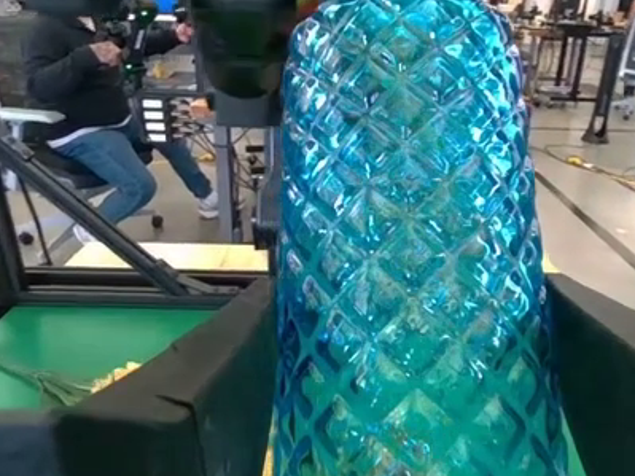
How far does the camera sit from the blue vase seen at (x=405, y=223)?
Roughly 8.9 cm
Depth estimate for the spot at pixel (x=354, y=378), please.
Roughly 8.8 cm
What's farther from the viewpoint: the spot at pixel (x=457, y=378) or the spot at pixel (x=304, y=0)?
The spot at pixel (x=304, y=0)
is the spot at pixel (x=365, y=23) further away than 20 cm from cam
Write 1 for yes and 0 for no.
0
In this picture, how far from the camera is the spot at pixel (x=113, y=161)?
Roughly 220.8 cm
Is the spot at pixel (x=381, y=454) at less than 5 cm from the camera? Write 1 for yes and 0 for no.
0
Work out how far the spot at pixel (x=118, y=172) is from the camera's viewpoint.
Roughly 222.7 cm
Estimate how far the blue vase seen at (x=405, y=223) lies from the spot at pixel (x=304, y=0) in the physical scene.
Roughly 17.3 cm
